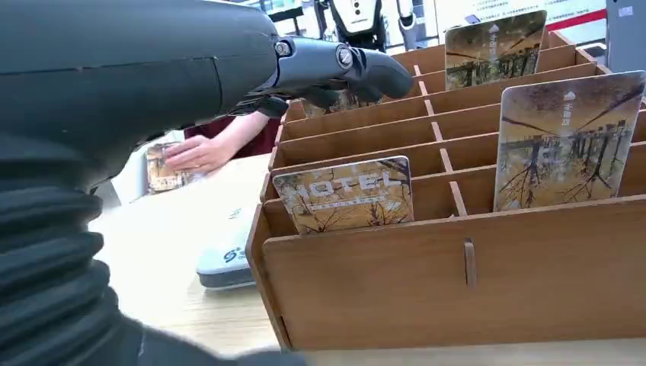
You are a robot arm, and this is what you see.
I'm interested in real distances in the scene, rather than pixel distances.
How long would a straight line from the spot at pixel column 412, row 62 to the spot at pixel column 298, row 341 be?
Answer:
~19.9cm
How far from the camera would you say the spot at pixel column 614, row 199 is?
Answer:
~12.1cm
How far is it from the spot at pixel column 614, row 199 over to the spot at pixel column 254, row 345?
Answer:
~18.6cm
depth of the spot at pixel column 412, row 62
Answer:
~23.7cm
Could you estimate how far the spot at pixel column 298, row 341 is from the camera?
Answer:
~17.1cm
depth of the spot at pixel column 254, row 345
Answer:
~18.8cm
